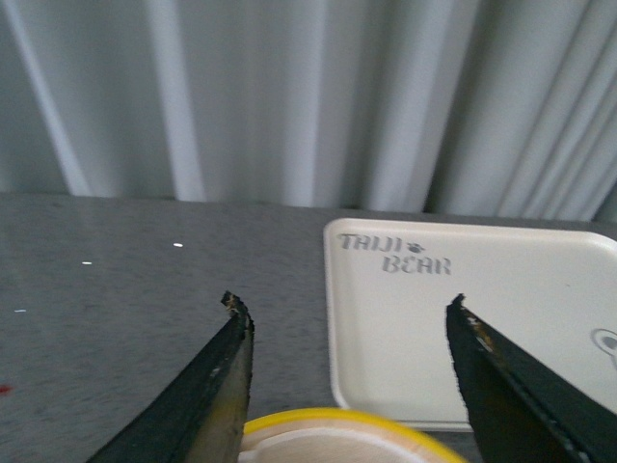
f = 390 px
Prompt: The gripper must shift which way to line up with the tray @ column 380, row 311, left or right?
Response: Right.

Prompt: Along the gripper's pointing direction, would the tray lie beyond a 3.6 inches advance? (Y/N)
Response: Y.

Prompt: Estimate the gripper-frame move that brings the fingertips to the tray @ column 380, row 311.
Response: 2.5 inches right, then 7.4 inches down, then 8.7 inches forward.

